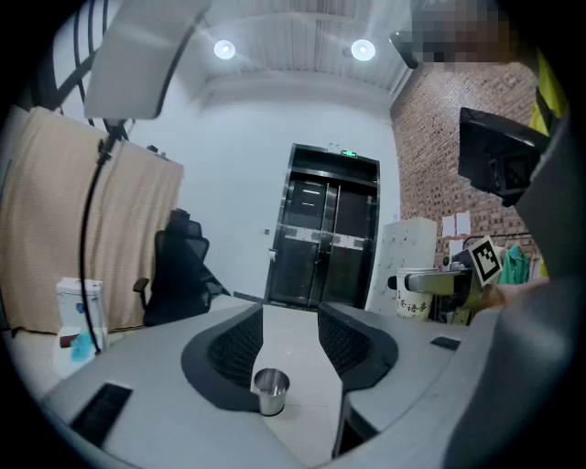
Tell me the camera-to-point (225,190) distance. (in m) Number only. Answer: 2.4
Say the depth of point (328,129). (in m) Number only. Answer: 2.6
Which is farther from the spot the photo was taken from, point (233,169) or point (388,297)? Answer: point (233,169)
